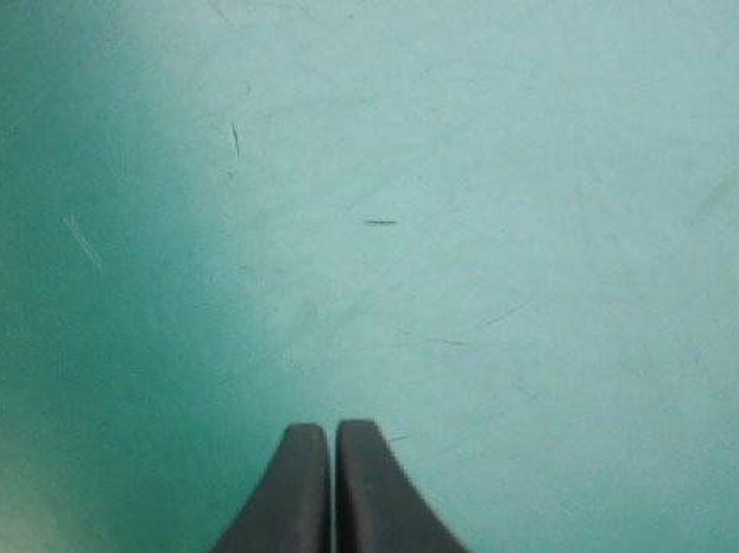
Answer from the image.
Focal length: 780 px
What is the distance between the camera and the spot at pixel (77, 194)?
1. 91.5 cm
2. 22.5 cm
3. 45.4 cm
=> 2.
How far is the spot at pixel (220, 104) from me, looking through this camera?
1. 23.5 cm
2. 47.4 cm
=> 1.
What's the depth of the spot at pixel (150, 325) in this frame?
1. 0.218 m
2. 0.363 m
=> 1.
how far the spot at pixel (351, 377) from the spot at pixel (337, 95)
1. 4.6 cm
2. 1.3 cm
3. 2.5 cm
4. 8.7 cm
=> 4.
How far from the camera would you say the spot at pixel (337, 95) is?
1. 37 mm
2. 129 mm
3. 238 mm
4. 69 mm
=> 3.
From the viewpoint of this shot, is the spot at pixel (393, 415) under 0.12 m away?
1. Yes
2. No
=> 2.
